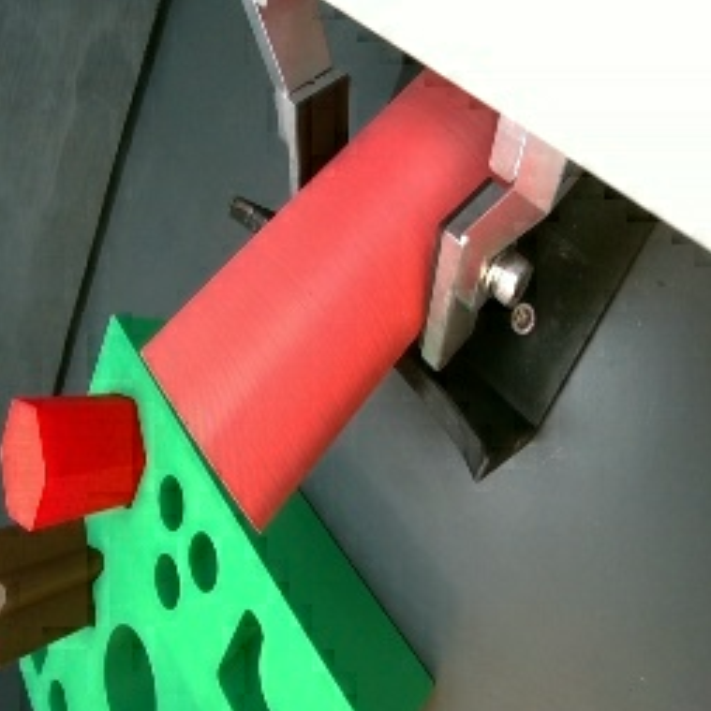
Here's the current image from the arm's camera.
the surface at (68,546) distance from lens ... 10 inches
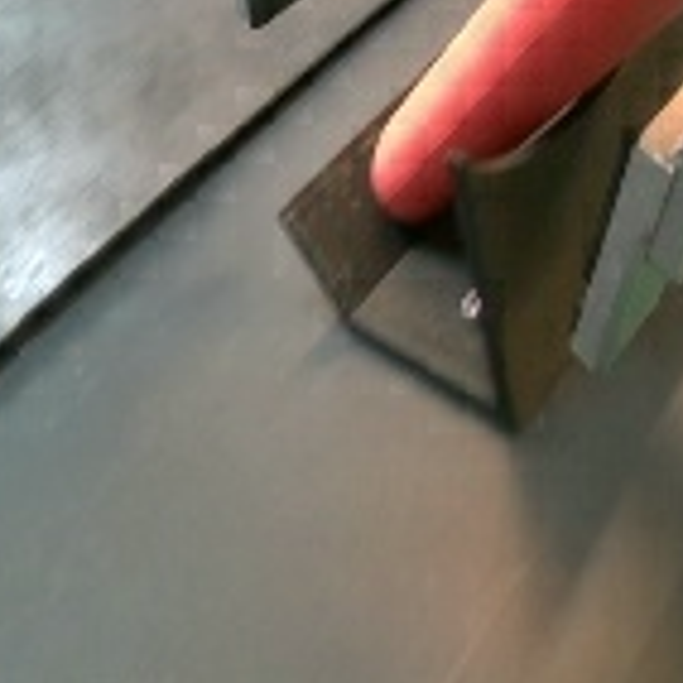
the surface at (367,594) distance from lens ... 9 inches
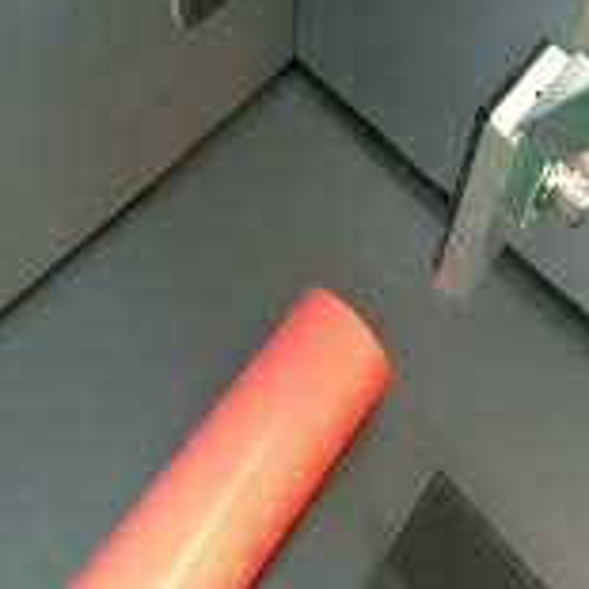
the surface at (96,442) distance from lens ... 12 inches
